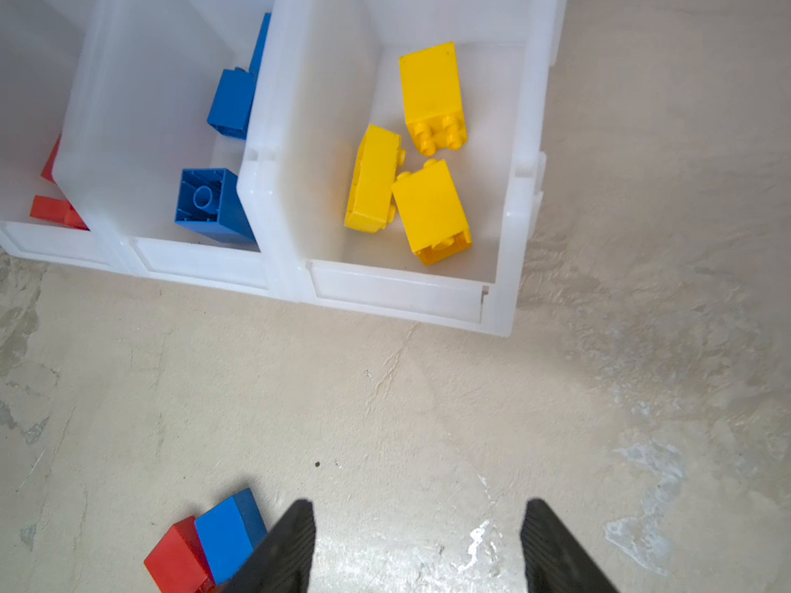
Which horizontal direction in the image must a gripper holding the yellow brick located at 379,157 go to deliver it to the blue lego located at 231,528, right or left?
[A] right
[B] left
B
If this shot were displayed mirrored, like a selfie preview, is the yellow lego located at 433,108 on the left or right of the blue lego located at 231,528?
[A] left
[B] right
A
